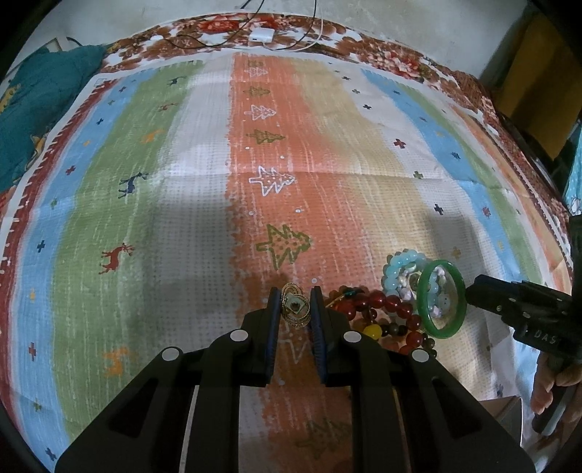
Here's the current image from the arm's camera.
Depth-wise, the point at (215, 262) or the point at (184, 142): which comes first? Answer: The point at (215, 262) sits closer.
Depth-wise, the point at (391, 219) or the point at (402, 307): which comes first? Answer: The point at (402, 307) sits closer.
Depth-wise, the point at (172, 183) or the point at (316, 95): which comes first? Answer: The point at (172, 183) sits closer.
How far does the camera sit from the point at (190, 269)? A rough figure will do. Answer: 0.15 m, roughly.
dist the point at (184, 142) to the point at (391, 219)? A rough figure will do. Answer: I get 0.24 m.
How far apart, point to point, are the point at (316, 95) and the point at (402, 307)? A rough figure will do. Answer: Best guess: 0.34 m.
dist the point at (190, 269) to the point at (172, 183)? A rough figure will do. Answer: Just about 0.09 m.
